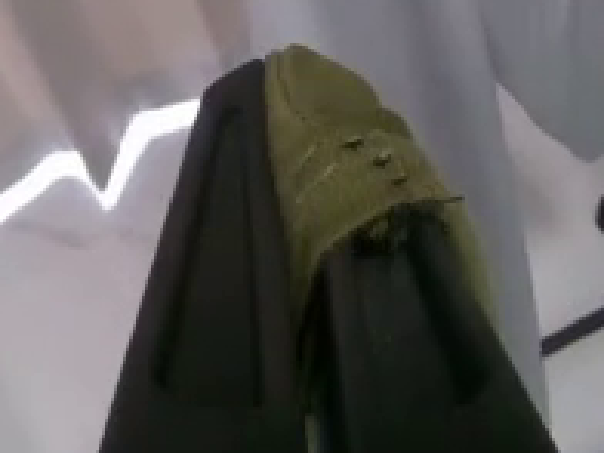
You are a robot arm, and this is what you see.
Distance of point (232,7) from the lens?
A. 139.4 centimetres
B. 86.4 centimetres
A
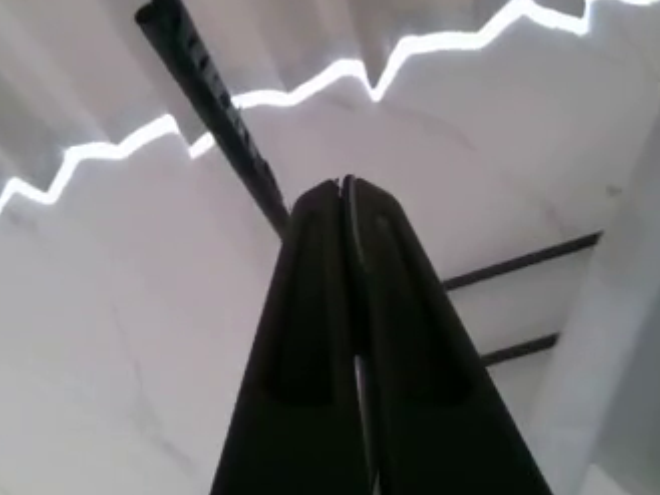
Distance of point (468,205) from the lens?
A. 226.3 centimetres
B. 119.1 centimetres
B
